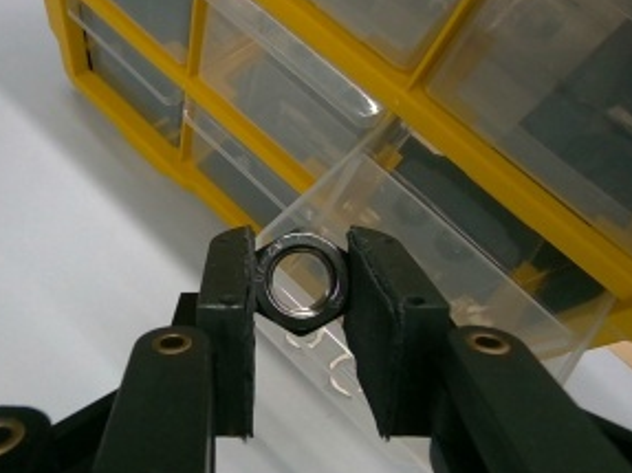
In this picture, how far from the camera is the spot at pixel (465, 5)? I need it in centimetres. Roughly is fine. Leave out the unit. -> 17
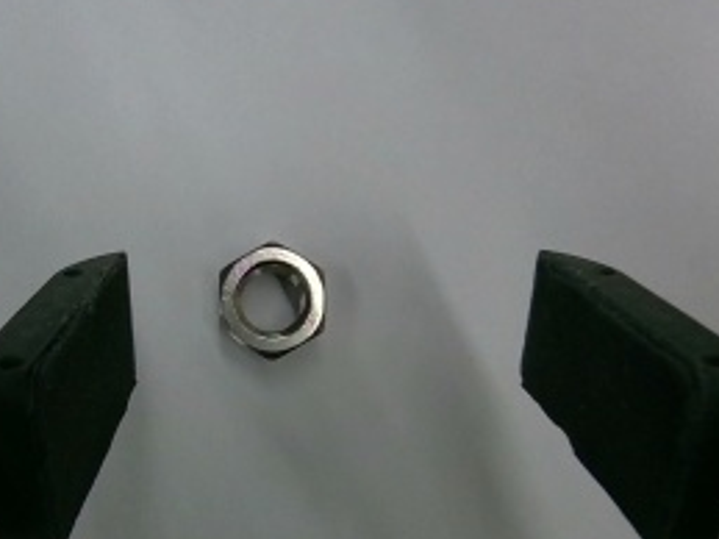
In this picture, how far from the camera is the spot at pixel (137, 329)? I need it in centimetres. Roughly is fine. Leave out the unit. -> 12
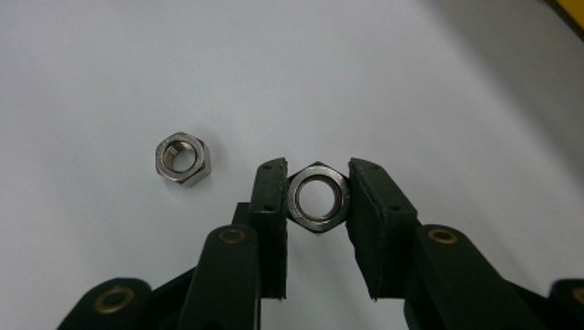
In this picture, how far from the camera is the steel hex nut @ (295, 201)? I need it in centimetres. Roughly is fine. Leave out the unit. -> 9
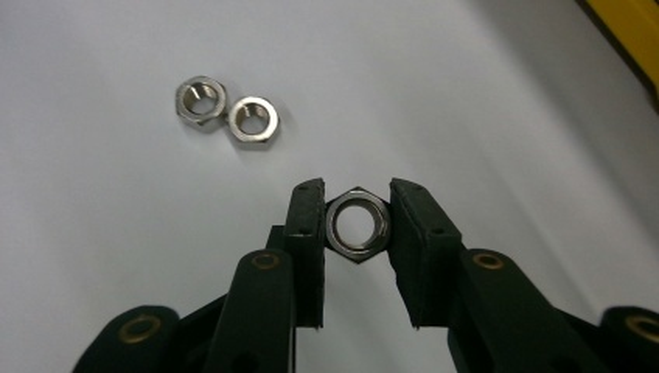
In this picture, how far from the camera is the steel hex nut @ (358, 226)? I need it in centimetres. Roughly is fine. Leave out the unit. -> 15
